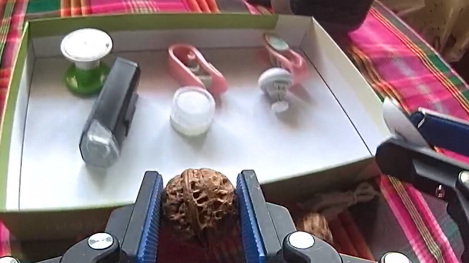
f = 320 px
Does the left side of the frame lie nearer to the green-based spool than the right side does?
Yes
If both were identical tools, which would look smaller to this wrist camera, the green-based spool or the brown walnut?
The green-based spool
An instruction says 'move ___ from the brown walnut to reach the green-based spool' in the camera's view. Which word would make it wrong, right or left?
Right
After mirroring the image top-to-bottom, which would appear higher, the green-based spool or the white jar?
The white jar
